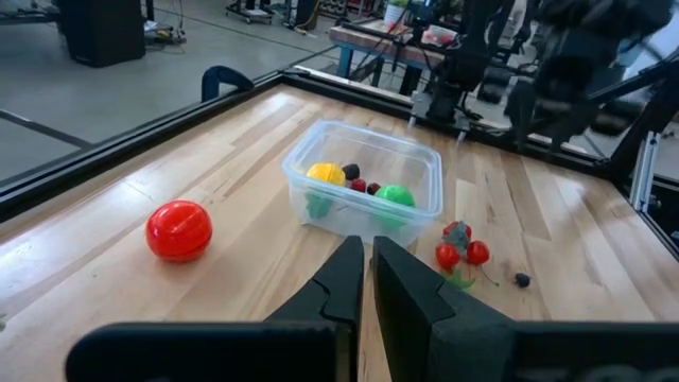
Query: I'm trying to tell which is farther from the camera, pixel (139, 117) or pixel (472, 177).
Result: Pixel (139, 117).
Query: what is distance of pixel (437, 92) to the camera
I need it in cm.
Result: 71.0 centimeters.
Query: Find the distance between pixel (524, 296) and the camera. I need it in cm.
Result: 35.4 centimeters.
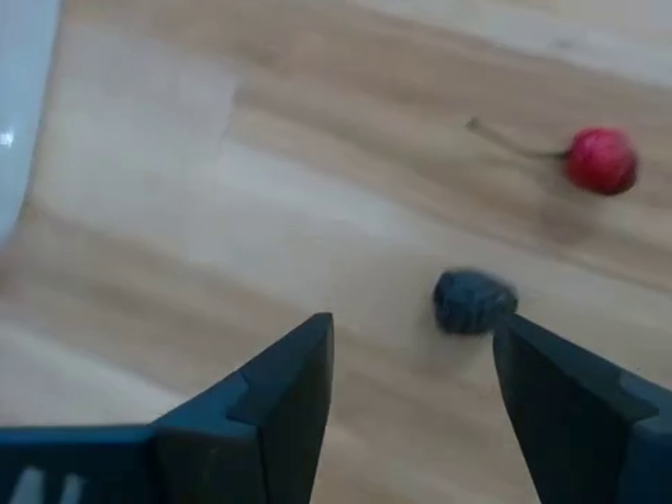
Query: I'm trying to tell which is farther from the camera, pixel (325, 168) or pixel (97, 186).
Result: Pixel (97, 186).
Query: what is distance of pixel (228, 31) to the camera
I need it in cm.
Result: 18.0 centimeters.
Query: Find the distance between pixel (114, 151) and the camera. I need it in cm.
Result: 19.8 centimeters.
